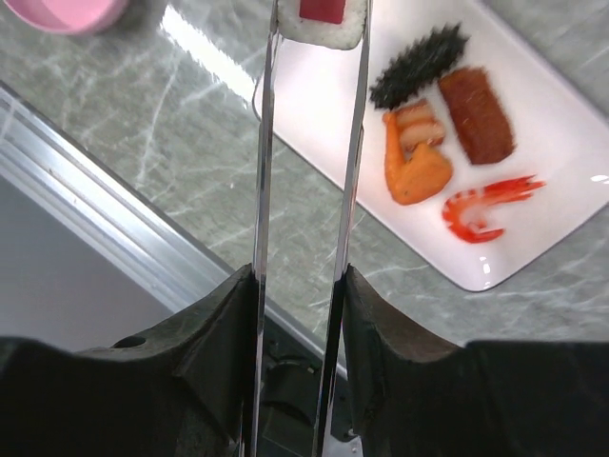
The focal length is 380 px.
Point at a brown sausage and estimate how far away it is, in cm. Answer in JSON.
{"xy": [476, 114], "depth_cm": 26.1}
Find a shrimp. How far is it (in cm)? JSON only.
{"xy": [481, 204], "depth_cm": 28.9}
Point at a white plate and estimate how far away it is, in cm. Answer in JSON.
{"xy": [561, 190], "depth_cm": 27.3}
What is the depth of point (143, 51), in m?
0.321
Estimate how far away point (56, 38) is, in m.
0.333
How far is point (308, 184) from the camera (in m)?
0.335
